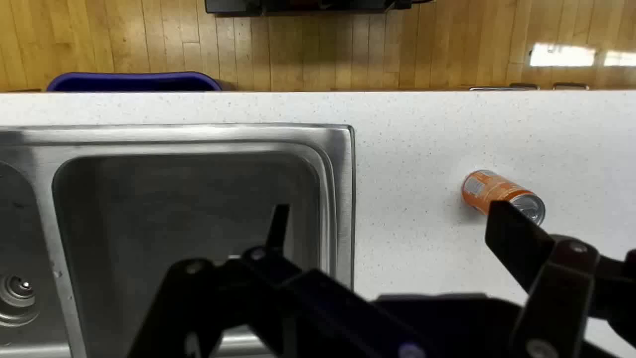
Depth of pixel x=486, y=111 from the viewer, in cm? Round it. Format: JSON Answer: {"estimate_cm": 50}
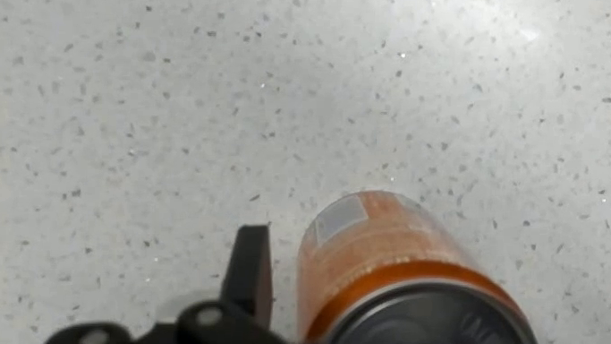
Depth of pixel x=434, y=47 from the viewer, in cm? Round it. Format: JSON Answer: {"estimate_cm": 24}
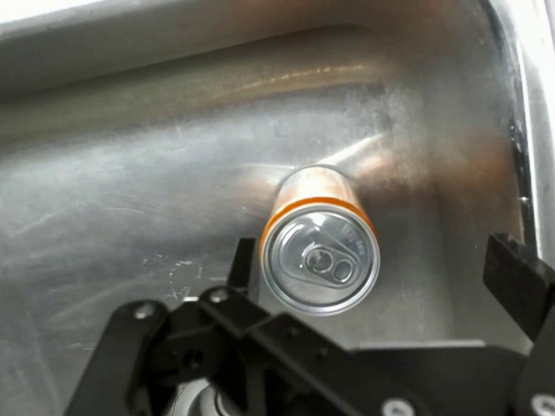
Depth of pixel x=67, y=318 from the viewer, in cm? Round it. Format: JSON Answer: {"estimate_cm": 30}
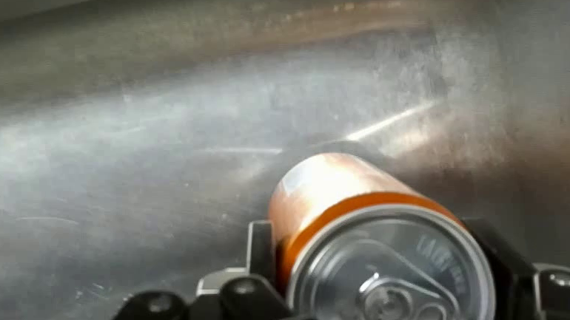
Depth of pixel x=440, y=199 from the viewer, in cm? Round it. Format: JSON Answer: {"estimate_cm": 23}
